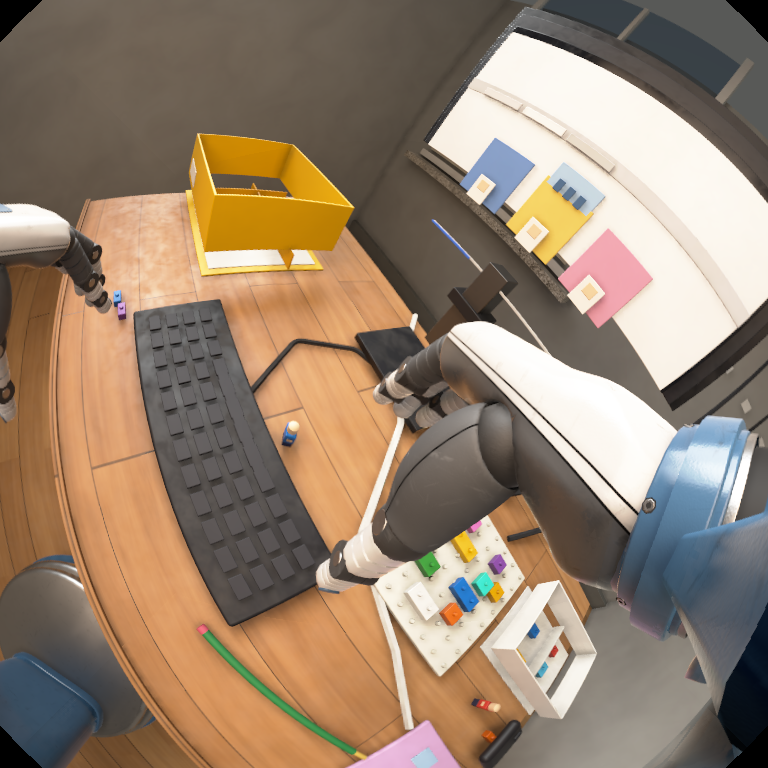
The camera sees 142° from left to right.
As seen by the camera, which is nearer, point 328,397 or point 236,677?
point 236,677

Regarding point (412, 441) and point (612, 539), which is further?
point (412, 441)

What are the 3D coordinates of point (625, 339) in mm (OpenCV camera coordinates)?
(1262, -233, 1264)

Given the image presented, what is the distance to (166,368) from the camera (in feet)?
1.413

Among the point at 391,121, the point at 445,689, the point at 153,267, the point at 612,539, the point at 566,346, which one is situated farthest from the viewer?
the point at 391,121

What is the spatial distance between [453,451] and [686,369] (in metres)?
0.447

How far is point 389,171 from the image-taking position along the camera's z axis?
84.25 inches

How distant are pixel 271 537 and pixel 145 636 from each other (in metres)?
0.252

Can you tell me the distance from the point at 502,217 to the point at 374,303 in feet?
4.226

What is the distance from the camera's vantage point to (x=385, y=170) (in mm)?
2166

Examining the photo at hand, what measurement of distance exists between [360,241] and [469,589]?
2652 mm

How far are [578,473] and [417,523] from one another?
0.066 metres

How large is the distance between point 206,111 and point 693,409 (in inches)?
122.51

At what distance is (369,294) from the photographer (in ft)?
2.802

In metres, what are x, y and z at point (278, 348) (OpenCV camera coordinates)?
(-0.214, -0.072, 0.600)

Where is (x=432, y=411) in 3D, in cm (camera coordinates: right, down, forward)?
(4.4, 2.5, 27.9)

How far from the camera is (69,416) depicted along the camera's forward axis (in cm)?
31.1

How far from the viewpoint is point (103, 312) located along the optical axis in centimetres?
24.4

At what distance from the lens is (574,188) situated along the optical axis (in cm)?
34.5

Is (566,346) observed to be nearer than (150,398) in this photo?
No

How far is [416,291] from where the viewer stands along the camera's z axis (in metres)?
2.258

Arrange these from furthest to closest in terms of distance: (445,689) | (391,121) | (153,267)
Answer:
(391,121) → (153,267) → (445,689)

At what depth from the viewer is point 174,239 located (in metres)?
0.611
